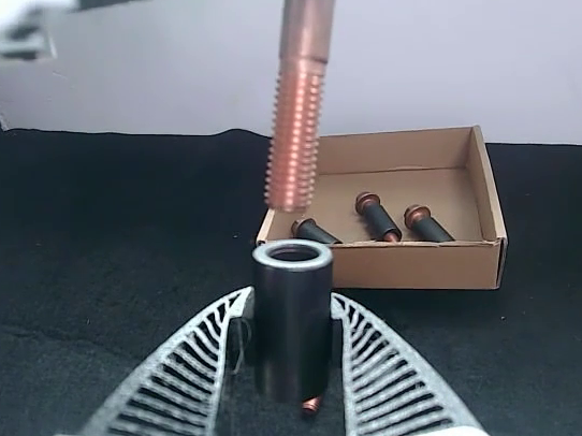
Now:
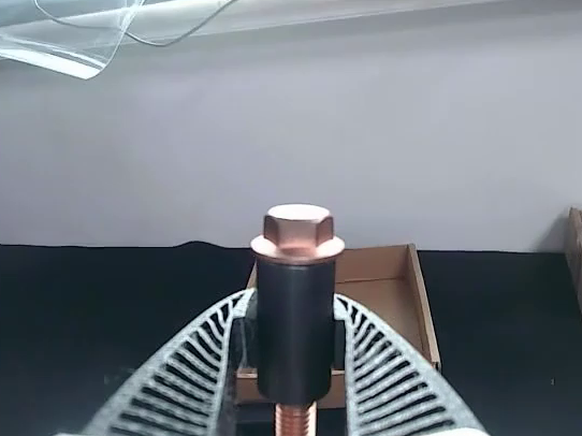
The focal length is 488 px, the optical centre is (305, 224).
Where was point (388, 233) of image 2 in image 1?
[449, 121]
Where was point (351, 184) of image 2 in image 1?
[412, 59]
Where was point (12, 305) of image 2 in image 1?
[48, 184]
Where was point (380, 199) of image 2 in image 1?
[444, 78]
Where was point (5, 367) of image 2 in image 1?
[38, 238]
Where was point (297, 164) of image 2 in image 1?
[351, 35]
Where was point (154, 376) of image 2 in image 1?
on the gripper
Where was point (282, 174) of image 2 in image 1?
[334, 48]
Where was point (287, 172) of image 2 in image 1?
[339, 45]
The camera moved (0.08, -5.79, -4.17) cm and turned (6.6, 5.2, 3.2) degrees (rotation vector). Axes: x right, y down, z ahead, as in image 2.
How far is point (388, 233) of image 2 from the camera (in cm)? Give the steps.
Match in image 1: (449, 121)
Lens distortion: small
Without the rotation = (449, 121) rotated by (-6.6, -5.2, -3.2) degrees = (396, 174)
Disparity in y = 174 - 233 = -59 px
Pixels from centre = 174 - 224 = -50 px
Depth = (focal length * move down - pixels from centre * move ahead) / disparity = (488 * (-5.79) - (-50) * (-4.17)) / (-59) = (-2825.52 - 208.5) / (-59) = -3034.02 / (-59) = 51.4 cm
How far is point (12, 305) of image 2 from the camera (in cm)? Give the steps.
Match in image 1: (48, 184)
Lens distortion: small
Without the rotation = (48, 184) rotated by (-6.6, -5.2, -3.2) degrees = (-12, 256)
Disparity in y = 256 - 305 = -49 px
Pixels from centre = 256 - 224 = 32 px
Depth = (focal length * move down - pixels from centre * move ahead) / disparity = (488 * (-5.79) - 32 * (-4.17)) / (-49) = (-2825.52 - (-133.44)) / (-49) = -2692.08 / (-49) = 54.9 cm
